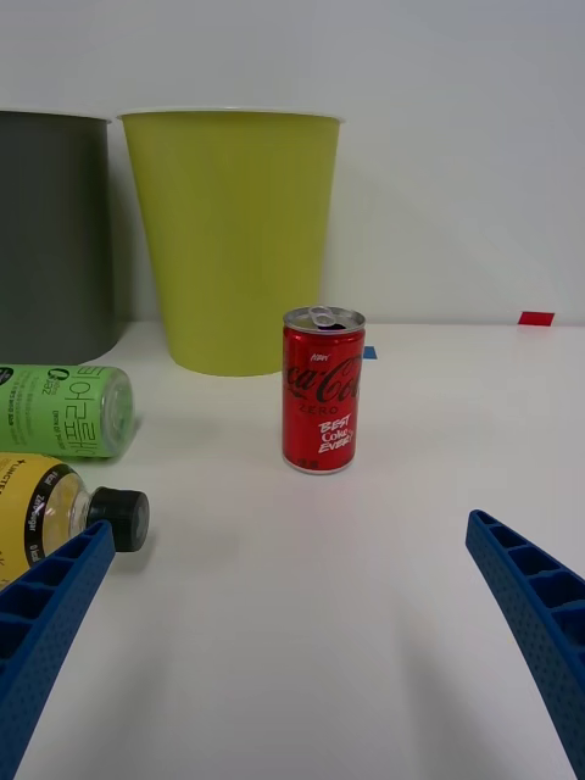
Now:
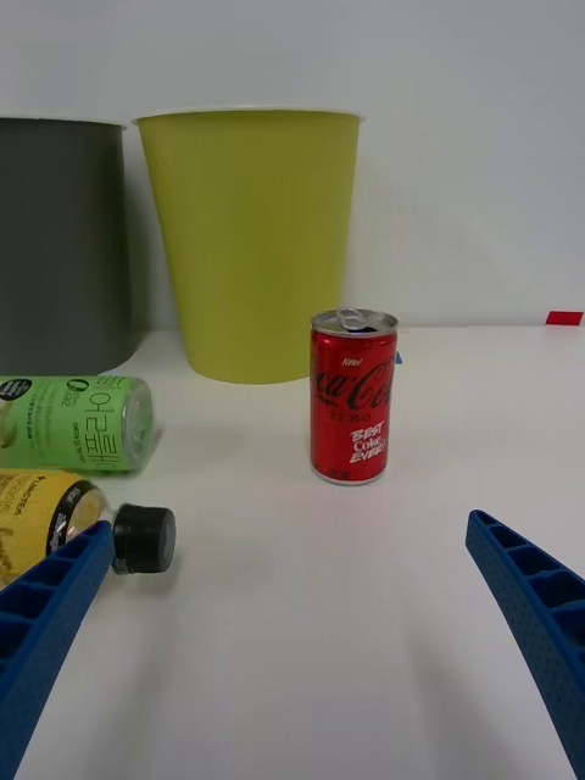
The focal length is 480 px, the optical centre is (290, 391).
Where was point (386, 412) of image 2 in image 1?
[354, 405]
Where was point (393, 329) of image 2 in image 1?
[361, 327]
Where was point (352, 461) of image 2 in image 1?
[321, 451]
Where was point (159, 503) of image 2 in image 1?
[133, 487]
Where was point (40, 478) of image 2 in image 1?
[20, 462]
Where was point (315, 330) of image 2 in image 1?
[286, 327]
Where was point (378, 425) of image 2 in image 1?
[345, 418]
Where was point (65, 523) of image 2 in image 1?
[43, 504]
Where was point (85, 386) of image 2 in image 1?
[66, 376]
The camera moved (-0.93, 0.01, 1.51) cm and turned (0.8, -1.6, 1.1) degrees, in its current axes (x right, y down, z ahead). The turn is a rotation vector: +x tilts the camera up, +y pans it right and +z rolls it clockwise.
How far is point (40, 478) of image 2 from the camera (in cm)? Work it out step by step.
Match in image 1: (20, 462)
Lens distortion: small
Corrected for the turn = (20, 462) rotated by (-0.8, 1.6, -1.1) degrees = (38, 473)
Shift in y = 473 - 478 = -5 px, too small to triangulate
Depth ≈ 21.9 cm
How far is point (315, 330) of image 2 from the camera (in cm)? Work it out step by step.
Match in image 1: (286, 327)
Lens distortion: small
Corrected for the turn = (286, 327) rotated by (-0.8, 1.6, -1.1) degrees = (298, 334)
Shift in x = 298 - 315 = -17 px
Pixels from centre = 298 - 290 = 8 px
Depth = (focal length × move right - pixels from centre × move ahead) / shift = (480 × (-0.93) - 8 × 1.51) / (-17) = (-446.4 - 12.08) / (-17) = -458.48 / (-17) = 27.0 cm
